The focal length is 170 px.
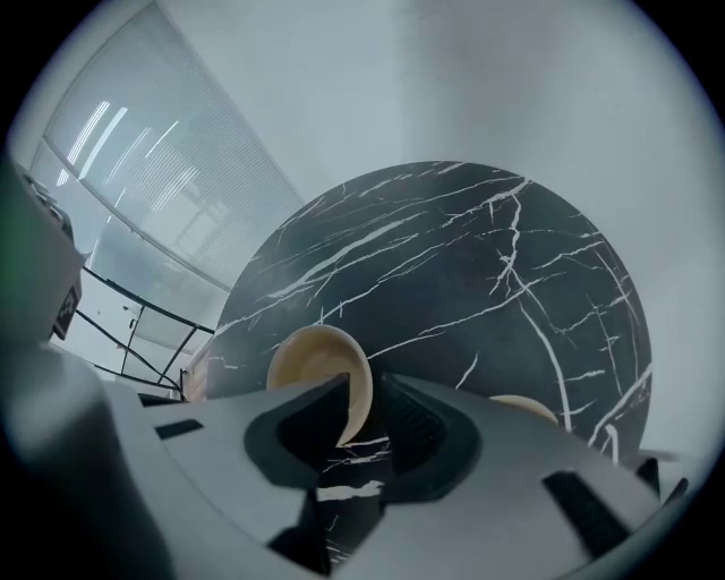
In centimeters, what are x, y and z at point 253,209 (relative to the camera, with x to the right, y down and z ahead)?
(-88.0, -64.4, 114.0)

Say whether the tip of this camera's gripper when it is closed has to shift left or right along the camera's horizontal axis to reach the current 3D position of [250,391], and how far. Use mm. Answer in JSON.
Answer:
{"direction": "left", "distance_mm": 180}

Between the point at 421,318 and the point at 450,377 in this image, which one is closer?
the point at 450,377

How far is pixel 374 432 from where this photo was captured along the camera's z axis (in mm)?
153

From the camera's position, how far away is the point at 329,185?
1244 mm

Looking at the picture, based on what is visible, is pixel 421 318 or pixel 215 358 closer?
pixel 421 318

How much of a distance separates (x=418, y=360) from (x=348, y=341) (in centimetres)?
8.1

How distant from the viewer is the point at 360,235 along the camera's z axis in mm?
295

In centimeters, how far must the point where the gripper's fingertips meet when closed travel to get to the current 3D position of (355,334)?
10.8

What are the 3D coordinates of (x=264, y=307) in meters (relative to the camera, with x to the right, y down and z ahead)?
(-0.192, 0.033, 0.301)

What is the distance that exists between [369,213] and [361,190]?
0.325 feet

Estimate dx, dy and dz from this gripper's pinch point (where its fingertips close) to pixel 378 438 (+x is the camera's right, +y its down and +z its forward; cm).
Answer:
(2.2, 10.5, 4.1)

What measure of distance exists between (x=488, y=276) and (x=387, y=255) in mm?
141

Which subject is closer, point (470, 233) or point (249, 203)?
point (470, 233)

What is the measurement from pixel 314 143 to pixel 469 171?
0.996 meters

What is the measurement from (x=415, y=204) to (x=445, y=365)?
0.266m

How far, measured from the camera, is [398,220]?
28.0 centimetres

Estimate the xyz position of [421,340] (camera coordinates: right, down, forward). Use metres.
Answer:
(0.064, 0.056, 0.182)

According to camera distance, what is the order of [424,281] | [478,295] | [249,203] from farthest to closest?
[249,203] > [424,281] > [478,295]

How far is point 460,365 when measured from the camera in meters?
0.156

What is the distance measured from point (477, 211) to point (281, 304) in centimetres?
36.9

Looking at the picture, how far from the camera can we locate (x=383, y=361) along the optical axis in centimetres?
18.6

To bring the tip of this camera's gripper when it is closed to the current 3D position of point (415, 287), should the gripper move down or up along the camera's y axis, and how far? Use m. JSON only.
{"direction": "up", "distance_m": 0.057}

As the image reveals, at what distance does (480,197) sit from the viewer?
24.2 centimetres

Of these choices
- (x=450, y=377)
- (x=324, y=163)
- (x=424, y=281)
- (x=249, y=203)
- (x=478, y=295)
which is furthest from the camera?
(x=249, y=203)

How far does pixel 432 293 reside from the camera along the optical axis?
202 millimetres

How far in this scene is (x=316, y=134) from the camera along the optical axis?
72.7cm
